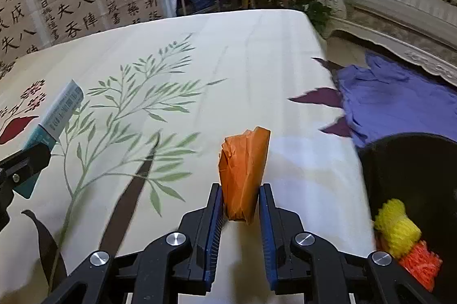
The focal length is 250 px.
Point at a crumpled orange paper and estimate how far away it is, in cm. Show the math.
Location: (243, 171)
Opposite edges: (231, 220), (248, 130)
Span in pixels = sqrt((248 - 231)^2 + (220 - 130)^2) = 92 px
Real span: about 4.7 cm
Depth = focal length * real span / span in pixels = 250 * 4.7 / 92 = 12.8 cm
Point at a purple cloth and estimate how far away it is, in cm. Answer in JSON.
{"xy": [416, 108], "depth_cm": 106.5}
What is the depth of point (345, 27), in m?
1.50
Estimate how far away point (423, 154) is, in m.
0.26
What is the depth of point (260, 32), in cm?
33.1
